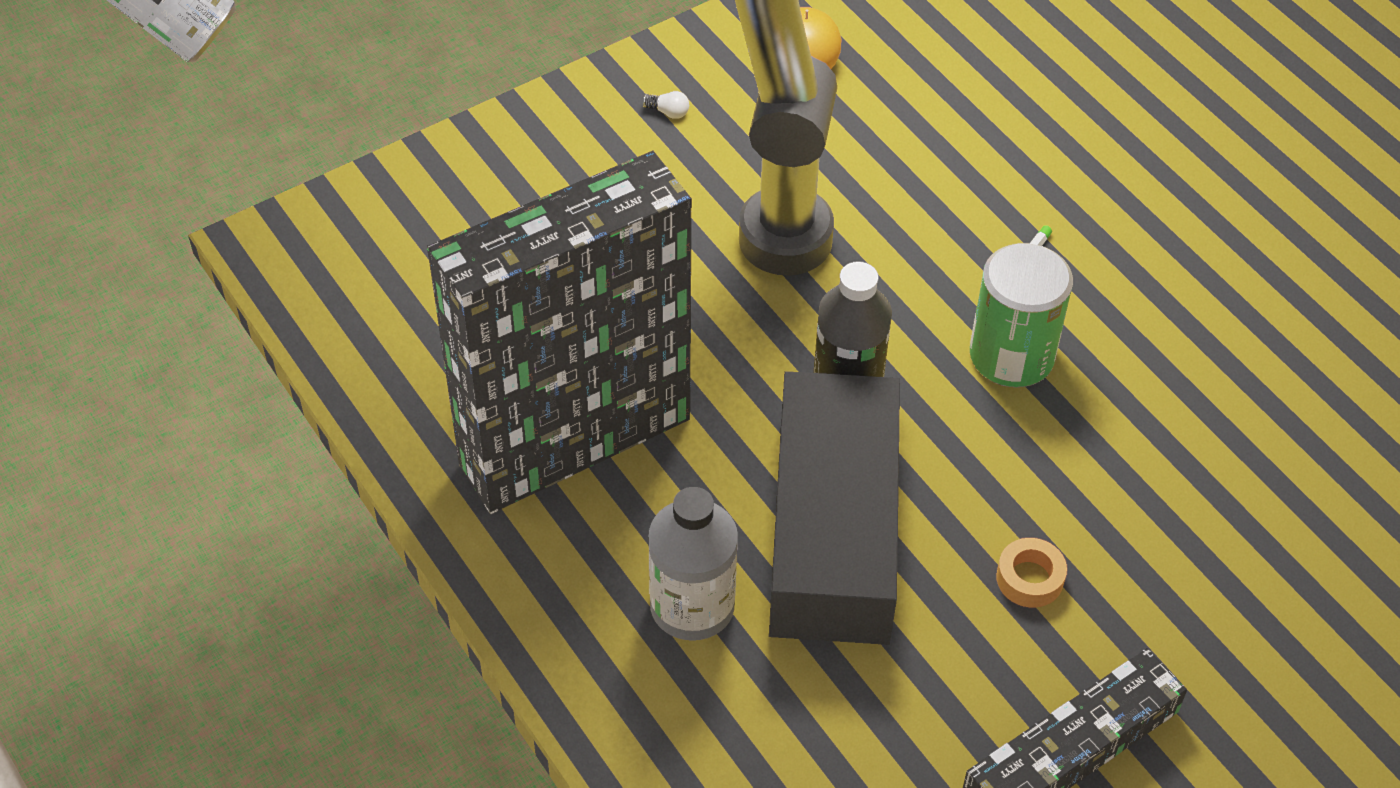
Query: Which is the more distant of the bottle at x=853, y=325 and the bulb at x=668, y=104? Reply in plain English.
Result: Depth comparison of the bottle at x=853, y=325 and the bulb at x=668, y=104: the farther is the bulb.
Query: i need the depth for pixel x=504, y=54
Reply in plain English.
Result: The distance from the camera to pixel x=504, y=54 is 3.15m.
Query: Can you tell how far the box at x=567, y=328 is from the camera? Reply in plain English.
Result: Along the camera's viewing axis, the box at x=567, y=328 is 1.56m out.
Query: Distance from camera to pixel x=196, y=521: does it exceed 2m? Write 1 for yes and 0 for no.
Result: 1
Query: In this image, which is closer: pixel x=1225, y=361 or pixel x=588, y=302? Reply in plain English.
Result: Of the two, pixel x=1225, y=361 and pixel x=588, y=302, the one nearest the camera is pixel x=588, y=302.
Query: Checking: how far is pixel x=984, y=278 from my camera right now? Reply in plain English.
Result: From where the picture was taken, pixel x=984, y=278 is about 1.71m away.
